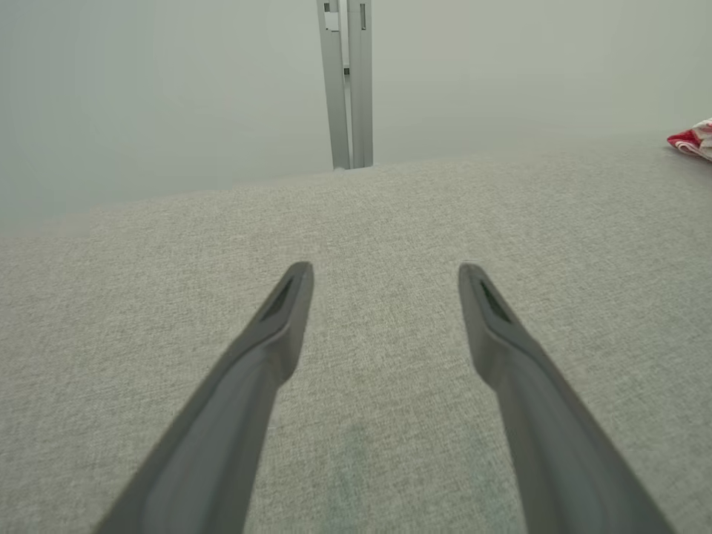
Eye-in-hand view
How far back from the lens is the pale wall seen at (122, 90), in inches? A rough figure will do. 21
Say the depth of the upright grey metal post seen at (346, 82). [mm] 603
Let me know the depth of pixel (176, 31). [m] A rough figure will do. 0.51
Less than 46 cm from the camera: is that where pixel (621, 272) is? yes
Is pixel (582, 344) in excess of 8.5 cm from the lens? yes
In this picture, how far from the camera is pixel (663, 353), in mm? 167
